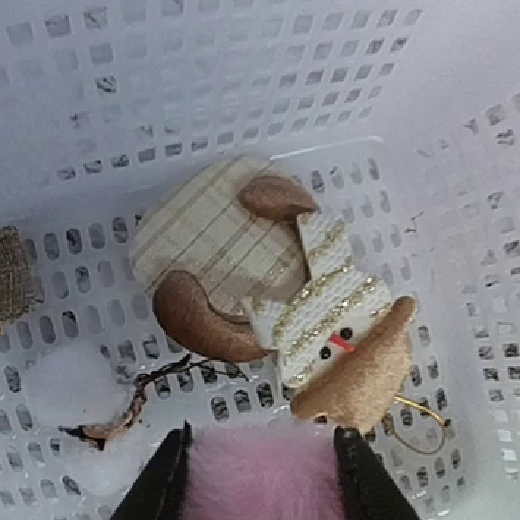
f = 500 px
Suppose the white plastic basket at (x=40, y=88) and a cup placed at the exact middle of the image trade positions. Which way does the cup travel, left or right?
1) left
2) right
1) left
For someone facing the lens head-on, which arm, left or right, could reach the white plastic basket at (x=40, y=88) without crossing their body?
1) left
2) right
2) right
